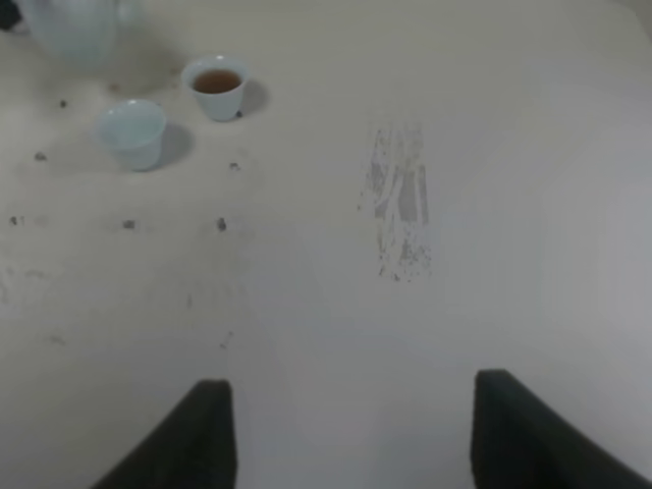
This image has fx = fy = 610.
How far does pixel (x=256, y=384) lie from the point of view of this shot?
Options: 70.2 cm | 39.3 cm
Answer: 39.3 cm
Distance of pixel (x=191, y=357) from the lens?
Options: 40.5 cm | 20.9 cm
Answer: 40.5 cm
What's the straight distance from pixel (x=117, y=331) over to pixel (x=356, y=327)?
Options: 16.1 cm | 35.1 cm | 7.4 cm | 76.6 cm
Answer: 16.1 cm
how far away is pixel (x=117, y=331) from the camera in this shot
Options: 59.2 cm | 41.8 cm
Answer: 41.8 cm
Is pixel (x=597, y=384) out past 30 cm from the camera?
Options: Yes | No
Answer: Yes
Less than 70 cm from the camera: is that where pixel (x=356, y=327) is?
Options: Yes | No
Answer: Yes
